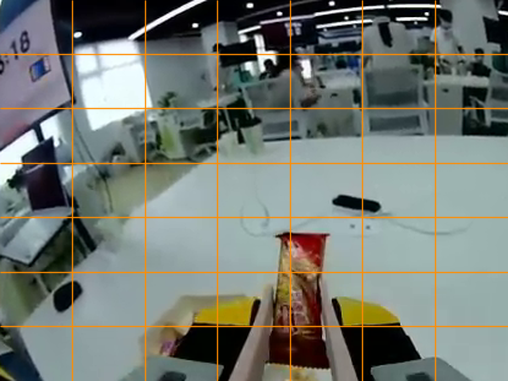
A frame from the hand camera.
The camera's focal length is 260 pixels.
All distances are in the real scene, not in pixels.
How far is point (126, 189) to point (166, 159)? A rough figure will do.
Estimated: 101 cm.
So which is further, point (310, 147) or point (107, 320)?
Point (310, 147), by depth.
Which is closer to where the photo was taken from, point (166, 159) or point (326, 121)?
Pretty sure it's point (326, 121).
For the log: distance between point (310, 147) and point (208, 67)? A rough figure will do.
Best guess: 594 cm.
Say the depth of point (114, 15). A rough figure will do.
Maybe 329 cm.
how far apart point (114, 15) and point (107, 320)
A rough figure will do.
Straight line: 488 cm.
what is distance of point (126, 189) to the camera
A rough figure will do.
359 cm.
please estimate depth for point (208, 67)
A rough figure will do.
About 597 cm.
